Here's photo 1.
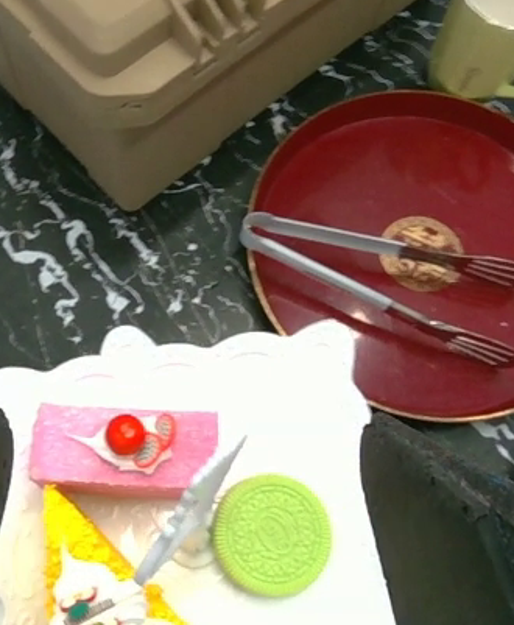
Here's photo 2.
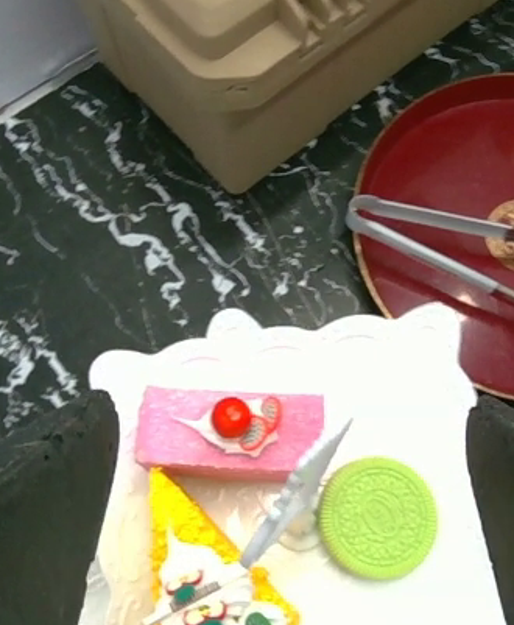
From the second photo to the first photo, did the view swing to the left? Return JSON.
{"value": "no"}
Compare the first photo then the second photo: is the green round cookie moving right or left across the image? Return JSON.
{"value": "right"}
